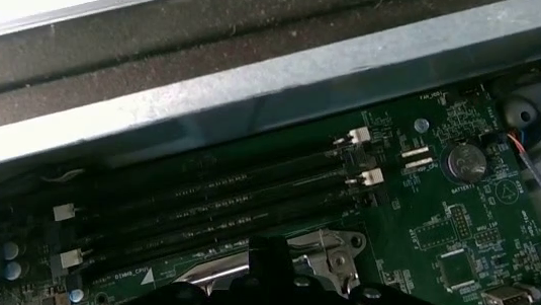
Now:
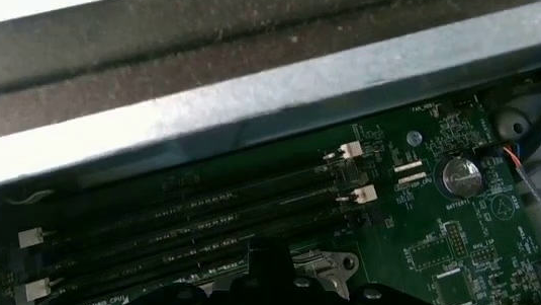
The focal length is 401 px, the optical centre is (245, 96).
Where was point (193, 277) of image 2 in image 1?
[211, 251]
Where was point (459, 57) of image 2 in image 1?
[432, 47]
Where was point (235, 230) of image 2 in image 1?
[249, 209]
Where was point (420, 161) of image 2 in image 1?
[426, 147]
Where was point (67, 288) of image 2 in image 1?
[96, 259]
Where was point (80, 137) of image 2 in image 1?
[124, 111]
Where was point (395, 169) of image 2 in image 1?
[403, 154]
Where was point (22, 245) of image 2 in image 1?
[57, 219]
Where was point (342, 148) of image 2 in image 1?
[351, 133]
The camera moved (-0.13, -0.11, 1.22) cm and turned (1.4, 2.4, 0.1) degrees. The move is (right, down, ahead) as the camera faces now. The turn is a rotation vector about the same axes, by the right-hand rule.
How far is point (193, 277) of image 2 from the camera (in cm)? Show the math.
Same point in image 1: (211, 251)
Lens distortion: small
Corrected for the turn = (211, 251) rotated by (-1.4, -2.4, -0.1) degrees = (194, 263)
Disparity in y = 263 - 277 = -14 px
Pixels from centre = 263 - 96 = 167 px
Depth = (focal length * move down - pixels from centre * move ahead) / disparity = (401 * (-0.11) - 167 * 1.22) / (-14) = (-44.11 - 203.74) / (-14) = -247.85 / (-14) = 17.7 cm
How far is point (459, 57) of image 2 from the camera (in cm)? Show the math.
Same point in image 1: (432, 47)
Lens distortion: small
Corrected for the turn = (432, 47) rotated by (-1.4, -2.4, -0.1) degrees = (411, 57)
Disparity in x = 411 - 459 = -48 px
Pixels from centre = 411 - 245 = 166 px
Depth = (focal length * move right - pixels from centre * move ahead) / disparity = (401 * (-0.13) - 166 * 1.22) / (-48) = (-52.13 - 202.52) / (-48) = -254.65 / (-48) = 5.3 cm
